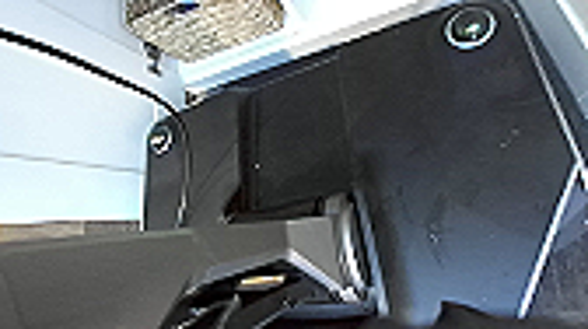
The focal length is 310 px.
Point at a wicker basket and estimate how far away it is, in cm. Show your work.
Location: (190, 29)
Edge pixels: (131, 31), (278, 31)
Size in pixels = 278 − 131 = 147 px
True size ≈ 33.2 cm
Depth = focal length × true size / size in pixels = 310 × 33.2 / 147 = 70.0 cm
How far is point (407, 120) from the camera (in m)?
0.403
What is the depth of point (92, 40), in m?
0.621
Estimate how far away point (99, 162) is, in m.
0.611
